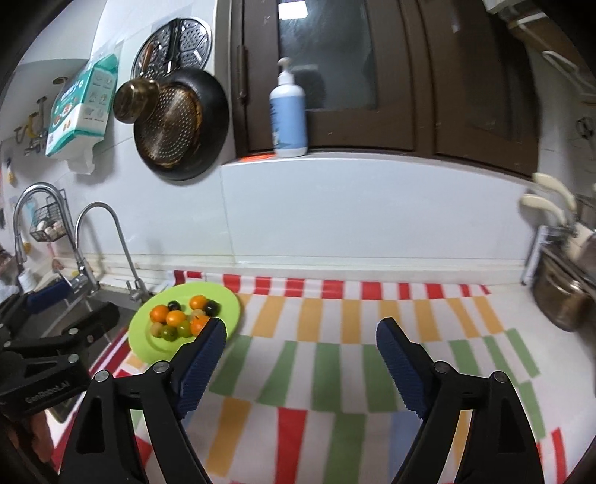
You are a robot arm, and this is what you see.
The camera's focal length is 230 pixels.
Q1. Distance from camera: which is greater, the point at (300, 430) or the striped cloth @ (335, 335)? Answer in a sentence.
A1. Measured from the camera, the farther of the point at (300, 430) and the striped cloth @ (335, 335) is the striped cloth @ (335, 335).

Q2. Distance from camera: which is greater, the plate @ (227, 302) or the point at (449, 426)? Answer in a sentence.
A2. Measured from the camera, the farther of the plate @ (227, 302) and the point at (449, 426) is the plate @ (227, 302).

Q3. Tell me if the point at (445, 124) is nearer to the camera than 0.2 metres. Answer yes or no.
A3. no

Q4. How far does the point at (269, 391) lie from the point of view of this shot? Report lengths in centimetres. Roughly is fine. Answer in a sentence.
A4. The point at (269, 391) lies at roughly 26 centimetres from the camera.

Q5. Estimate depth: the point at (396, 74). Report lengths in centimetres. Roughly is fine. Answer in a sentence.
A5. The point at (396, 74) lies at roughly 31 centimetres from the camera.

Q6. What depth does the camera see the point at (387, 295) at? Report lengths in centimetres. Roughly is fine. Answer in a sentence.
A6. In camera coordinates, the point at (387, 295) has a depth of 42 centimetres.

